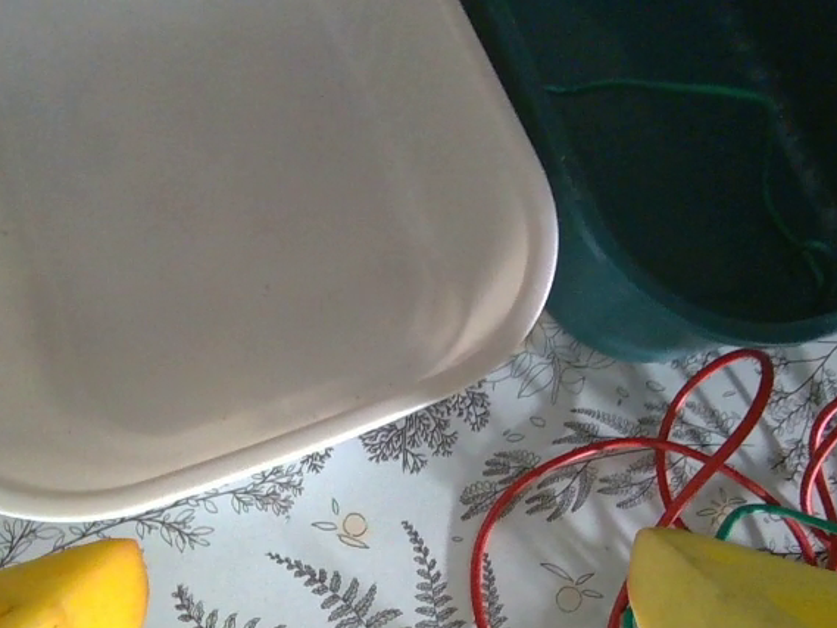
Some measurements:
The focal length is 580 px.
Determine, in the wrist camera frame, whether the TCP must shift up or down to point straight at the teal bin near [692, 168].
[1] up
[2] down
=> 1
Given the gripper's current pointing direction, how far ahead of the fingertips is the teal bin?
[1] 17 cm
[2] 5 cm
[3] 9 cm
[4] 2 cm
=> 1
Side of the teal bin with respect to the end effector: left or right?
[1] right
[2] left
=> 1
